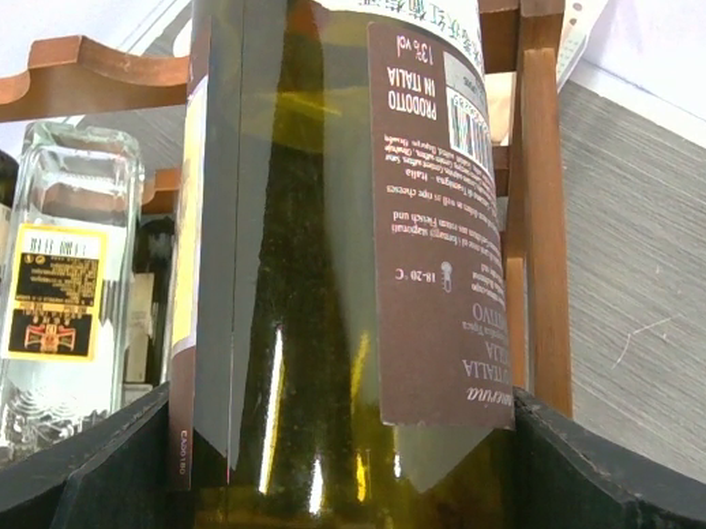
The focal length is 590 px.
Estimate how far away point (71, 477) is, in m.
0.085
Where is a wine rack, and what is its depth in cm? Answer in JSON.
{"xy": [81, 79], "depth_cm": 26.6}
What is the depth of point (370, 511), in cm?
9.1
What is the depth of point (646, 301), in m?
0.430
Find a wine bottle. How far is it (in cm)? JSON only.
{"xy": [52, 393], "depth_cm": 30.4}
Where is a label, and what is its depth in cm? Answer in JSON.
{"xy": [60, 254], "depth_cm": 31.4}
